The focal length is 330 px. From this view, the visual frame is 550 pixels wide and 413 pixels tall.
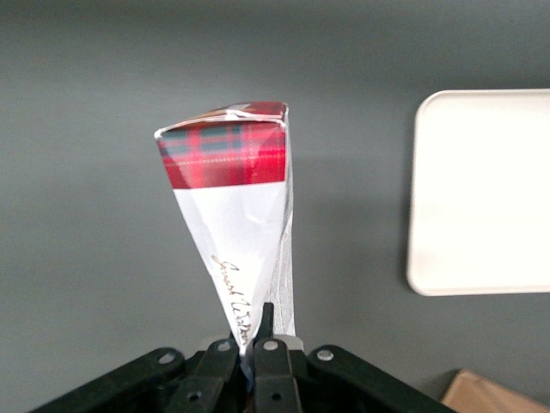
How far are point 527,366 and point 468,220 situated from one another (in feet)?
0.81

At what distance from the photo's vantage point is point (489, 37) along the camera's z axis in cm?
40.2

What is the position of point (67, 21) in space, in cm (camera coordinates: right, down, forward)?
(-24.3, -21.9, 38.3)

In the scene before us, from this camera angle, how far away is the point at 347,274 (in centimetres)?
45.2

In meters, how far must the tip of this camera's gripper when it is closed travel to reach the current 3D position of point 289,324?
0.09

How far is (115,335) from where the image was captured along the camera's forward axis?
0.46 metres

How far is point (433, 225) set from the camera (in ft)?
1.45

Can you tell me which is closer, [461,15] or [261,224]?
[261,224]

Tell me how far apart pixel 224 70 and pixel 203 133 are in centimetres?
32.2

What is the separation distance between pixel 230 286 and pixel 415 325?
1.406ft

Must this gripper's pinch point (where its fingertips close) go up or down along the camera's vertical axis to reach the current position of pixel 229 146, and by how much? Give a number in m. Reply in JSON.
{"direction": "up", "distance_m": 0.074}

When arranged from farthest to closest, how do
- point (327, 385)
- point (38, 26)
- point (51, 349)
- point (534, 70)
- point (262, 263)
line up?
point (51, 349) > point (534, 70) > point (38, 26) > point (262, 263) > point (327, 385)

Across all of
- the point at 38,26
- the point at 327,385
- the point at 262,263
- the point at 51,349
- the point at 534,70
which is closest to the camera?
the point at 327,385

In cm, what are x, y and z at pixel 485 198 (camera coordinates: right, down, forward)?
(27.4, -1.7, 43.7)

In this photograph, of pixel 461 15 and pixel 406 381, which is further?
pixel 406 381

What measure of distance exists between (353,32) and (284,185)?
354mm

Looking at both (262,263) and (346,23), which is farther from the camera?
(346,23)

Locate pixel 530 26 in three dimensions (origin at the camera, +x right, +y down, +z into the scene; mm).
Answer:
(305, -222, 401)

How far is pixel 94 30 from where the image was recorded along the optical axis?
38.6 centimetres

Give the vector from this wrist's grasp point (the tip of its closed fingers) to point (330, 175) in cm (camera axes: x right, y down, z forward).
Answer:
(8.0, -9.7, 26.3)

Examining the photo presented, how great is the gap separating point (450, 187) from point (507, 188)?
7.7 centimetres

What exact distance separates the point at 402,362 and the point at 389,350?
0.03m

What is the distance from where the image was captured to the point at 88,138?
0.41 m

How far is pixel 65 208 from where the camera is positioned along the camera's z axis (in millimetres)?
423

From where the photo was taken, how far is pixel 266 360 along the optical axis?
0.11 meters

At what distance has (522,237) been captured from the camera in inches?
17.66

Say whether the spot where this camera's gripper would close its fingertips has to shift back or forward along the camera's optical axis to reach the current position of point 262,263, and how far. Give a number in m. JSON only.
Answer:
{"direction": "back", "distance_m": 0.040}
